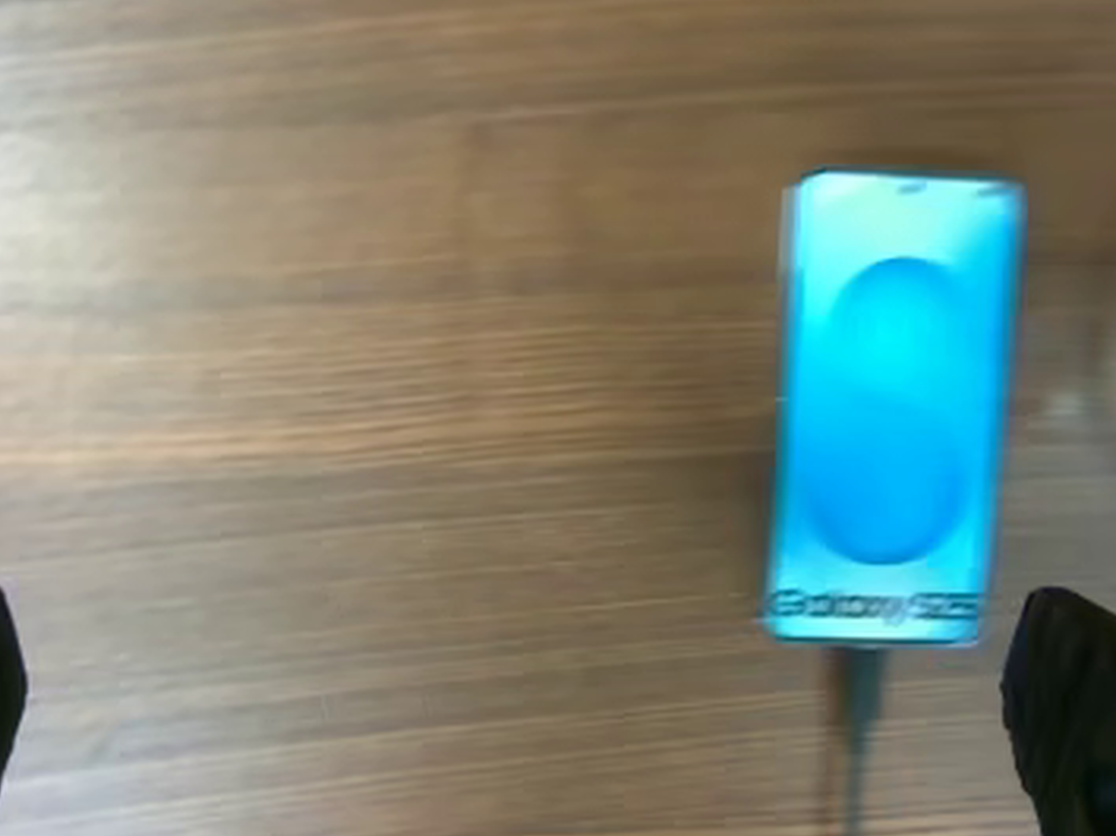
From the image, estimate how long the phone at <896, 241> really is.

14.5 centimetres

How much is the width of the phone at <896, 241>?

6.9 centimetres

